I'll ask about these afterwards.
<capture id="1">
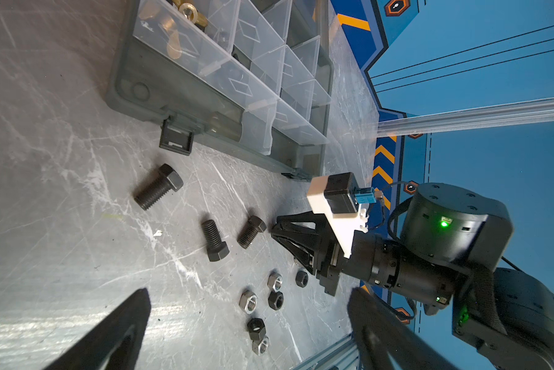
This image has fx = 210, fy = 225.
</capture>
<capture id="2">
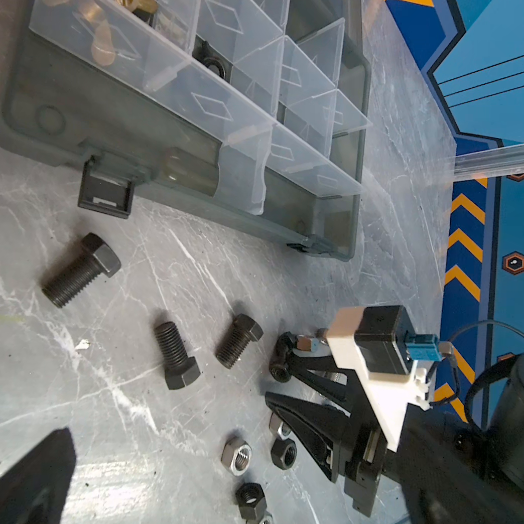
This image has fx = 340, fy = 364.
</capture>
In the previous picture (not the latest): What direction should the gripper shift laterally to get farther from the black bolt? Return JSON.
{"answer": "right"}
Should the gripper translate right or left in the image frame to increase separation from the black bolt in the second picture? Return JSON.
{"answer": "right"}
